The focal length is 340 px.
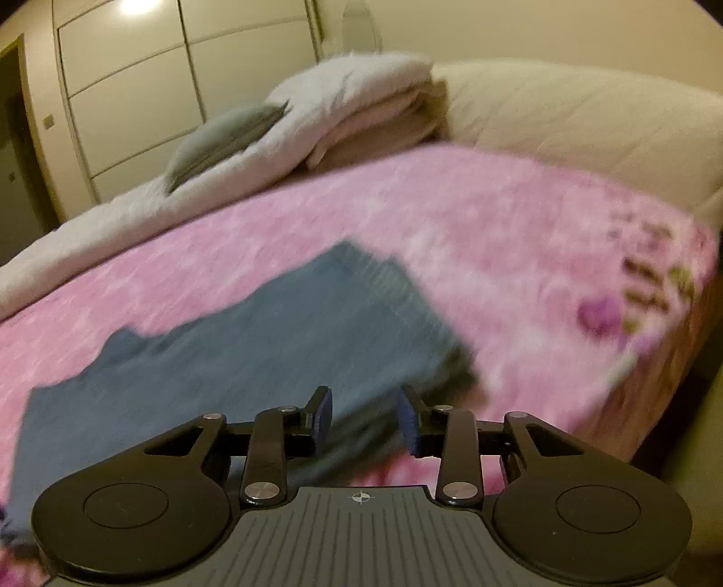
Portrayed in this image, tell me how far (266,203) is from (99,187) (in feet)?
5.662

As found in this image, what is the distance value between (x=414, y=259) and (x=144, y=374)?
325 mm

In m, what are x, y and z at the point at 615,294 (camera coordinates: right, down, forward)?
(0.251, -0.018, 0.263)

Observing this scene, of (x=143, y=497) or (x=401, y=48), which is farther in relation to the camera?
(x=401, y=48)

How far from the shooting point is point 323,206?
62.5 centimetres

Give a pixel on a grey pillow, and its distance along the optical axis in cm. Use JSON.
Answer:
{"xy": [217, 140], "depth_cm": 74.2}

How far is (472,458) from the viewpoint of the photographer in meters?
0.068

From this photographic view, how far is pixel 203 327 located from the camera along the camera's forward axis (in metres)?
0.287

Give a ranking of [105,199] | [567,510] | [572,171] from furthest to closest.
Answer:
[105,199]
[572,171]
[567,510]

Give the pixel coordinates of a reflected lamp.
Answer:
(135, 4)

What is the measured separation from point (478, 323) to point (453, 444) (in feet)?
0.743

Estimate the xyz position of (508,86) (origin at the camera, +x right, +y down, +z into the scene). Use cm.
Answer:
(37.7, -58.3, 65.7)

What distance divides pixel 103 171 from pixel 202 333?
6.882 feet

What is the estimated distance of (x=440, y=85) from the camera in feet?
2.710

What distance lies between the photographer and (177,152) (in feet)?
2.532

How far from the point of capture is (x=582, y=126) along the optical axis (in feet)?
1.684

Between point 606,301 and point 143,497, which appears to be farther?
point 606,301

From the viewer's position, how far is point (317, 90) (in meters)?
0.760

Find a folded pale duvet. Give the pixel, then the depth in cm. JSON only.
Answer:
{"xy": [361, 99], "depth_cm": 75.8}

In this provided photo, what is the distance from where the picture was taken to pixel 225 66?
1.536 meters
